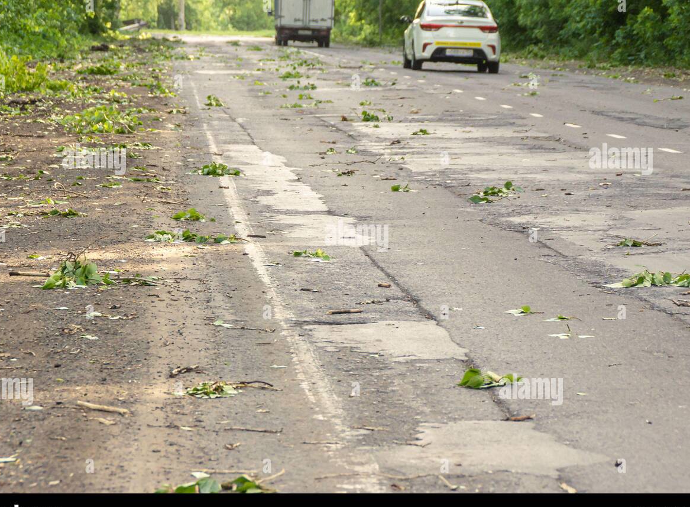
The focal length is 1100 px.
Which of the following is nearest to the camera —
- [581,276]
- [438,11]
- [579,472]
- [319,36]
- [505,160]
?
[579,472]

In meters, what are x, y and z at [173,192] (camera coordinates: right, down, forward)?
(-1.72, -0.61, 11.13)

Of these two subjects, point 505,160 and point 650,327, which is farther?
point 505,160

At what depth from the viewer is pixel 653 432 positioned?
15.5ft

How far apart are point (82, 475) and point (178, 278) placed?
129 inches

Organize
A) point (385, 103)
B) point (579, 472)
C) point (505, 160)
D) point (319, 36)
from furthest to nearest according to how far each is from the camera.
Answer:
point (319, 36) → point (385, 103) → point (505, 160) → point (579, 472)

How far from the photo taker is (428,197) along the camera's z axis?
11060mm

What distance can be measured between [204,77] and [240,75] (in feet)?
3.89

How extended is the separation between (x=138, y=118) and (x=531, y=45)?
30.7m

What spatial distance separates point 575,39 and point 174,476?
4003 centimetres

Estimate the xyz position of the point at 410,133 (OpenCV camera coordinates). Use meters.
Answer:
(1.00, -1.83, 16.87)

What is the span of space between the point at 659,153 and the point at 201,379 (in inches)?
390

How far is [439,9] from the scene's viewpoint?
31.0m

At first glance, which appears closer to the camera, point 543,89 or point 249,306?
point 249,306

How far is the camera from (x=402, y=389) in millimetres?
5331

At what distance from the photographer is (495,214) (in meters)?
10.1

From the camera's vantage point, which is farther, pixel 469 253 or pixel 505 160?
pixel 505 160

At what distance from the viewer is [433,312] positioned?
6726mm

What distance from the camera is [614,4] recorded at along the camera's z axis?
125ft

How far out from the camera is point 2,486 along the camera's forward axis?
13.6 ft

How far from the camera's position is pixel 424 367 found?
5.66 m

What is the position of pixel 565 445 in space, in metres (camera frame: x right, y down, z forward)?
(0.92, 0.81, 4.61)

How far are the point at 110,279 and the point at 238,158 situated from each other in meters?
6.73
